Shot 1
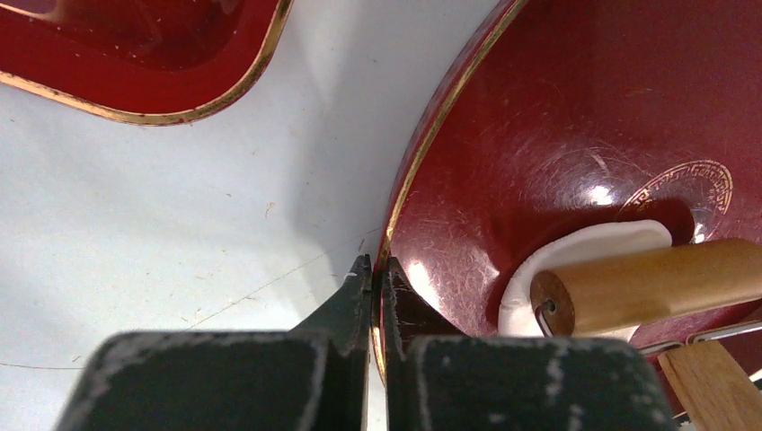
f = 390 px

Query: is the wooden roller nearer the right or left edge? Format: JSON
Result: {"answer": "right"}
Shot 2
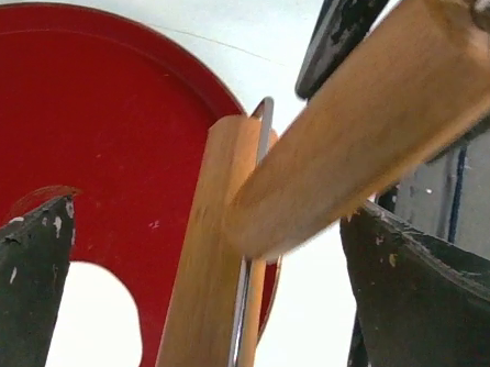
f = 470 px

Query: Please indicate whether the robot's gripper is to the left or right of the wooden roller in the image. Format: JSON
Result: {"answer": "left"}
